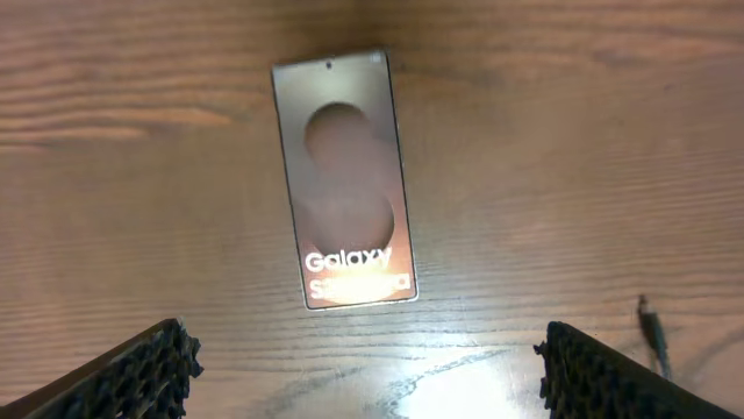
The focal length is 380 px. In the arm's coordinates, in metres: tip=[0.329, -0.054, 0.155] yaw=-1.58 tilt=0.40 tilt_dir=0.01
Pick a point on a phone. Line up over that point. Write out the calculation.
Phone: pixel (331, 91)
Going straight down, the gripper lands at: (375, 248)
Error right in the image ≈ -0.029 m
Error up in the image ≈ 0.101 m
Image right, in the arm's axes = (cos(yaw), sin(yaw)) = (cos(-1.58), sin(-1.58)) = (-0.009, -1.000)
Image up, in the arm's axes = (-sin(yaw), cos(yaw)) = (1.000, -0.009)
Move = error right * image right + error up * image up = -0.029 * (-0.009, -1.000) + 0.101 * (1.000, -0.009) = (0.101, 0.028) m
Target = tip + move = (0.329, -0.054) + (0.101, 0.028) = (0.430, -0.026) m
Length of the move = sqrt(0.101^2 + 0.028^2) = 0.105 m
Lined up before the move (within 0.02 m)? 0.105 >= 0.02, so no
